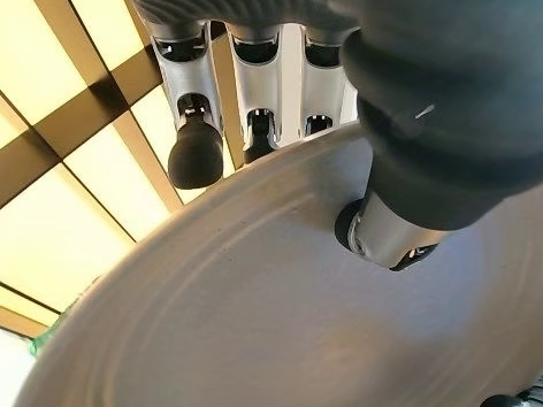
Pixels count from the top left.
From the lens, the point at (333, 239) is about 10.7 cm away.
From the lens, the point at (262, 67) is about 15.0 cm away.
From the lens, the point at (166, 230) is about 7.2 cm away.
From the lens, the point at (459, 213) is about 6.2 cm away.
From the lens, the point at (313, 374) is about 15.7 cm away.
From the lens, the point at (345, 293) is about 13.0 cm away.
